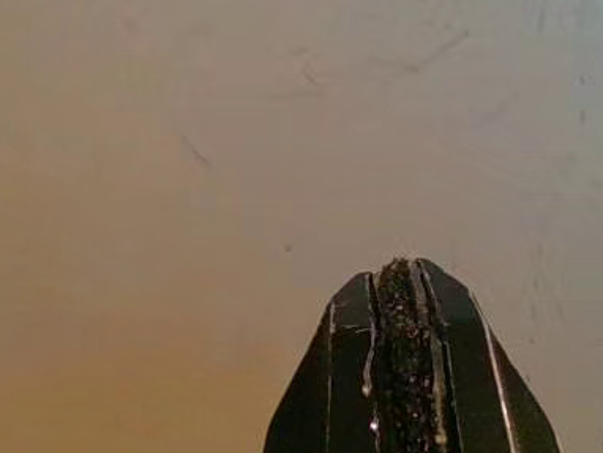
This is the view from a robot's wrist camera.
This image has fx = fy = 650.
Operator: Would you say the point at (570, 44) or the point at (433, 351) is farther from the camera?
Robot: The point at (570, 44).
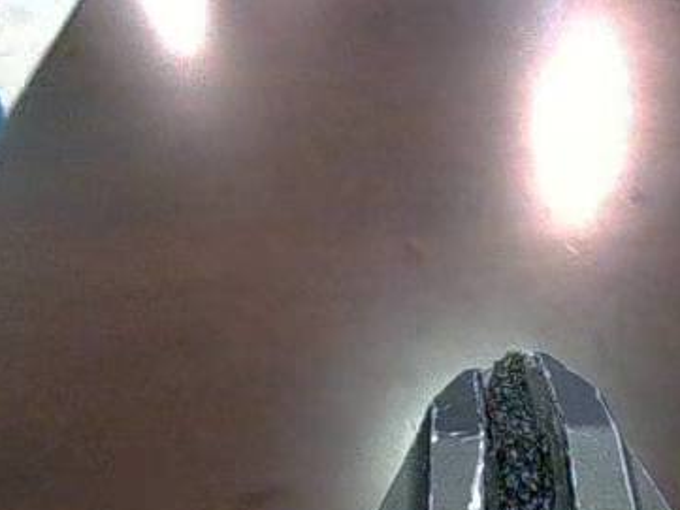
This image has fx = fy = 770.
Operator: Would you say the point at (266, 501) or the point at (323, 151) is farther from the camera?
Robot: The point at (323, 151).
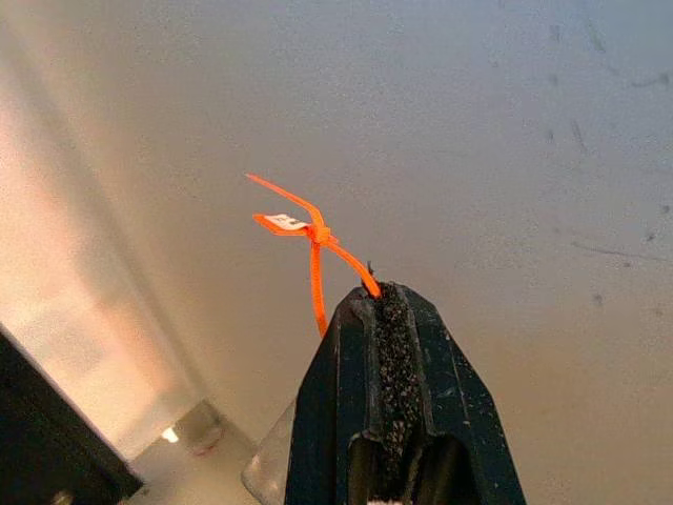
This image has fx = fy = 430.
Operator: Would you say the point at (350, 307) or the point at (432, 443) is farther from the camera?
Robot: The point at (350, 307).
